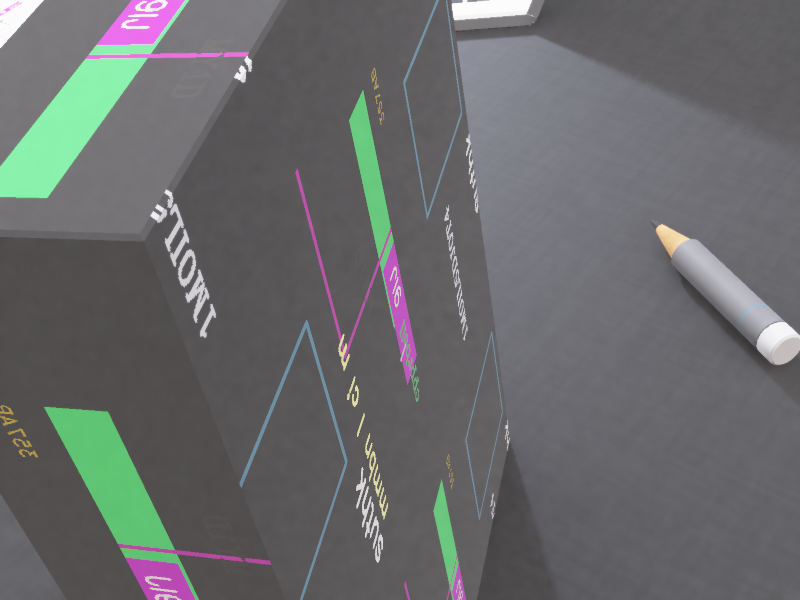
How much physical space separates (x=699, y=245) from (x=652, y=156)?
3.94 inches

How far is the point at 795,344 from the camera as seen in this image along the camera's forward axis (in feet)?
1.618

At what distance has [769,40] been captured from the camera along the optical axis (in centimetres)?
69.4

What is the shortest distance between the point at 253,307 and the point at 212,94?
40 millimetres

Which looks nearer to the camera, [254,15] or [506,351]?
[254,15]

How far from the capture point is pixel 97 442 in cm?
20.9

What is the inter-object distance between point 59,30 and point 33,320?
2.66 inches

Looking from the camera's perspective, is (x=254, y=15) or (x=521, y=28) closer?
(x=254, y=15)

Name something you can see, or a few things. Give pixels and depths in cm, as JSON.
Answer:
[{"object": "marker", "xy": [731, 297], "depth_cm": 51.3}]

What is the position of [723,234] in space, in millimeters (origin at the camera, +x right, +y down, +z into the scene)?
(163, -33, 569)

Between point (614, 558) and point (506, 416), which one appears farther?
point (506, 416)

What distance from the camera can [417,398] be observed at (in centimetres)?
33.2

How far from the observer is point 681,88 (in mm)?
670

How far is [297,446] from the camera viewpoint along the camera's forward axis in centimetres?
23.6

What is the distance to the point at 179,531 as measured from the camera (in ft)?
0.735

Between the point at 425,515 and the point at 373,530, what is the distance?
0.186ft

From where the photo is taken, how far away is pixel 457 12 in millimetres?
756

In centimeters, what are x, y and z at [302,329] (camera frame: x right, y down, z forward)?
(-2.0, 0.6, 23.6)
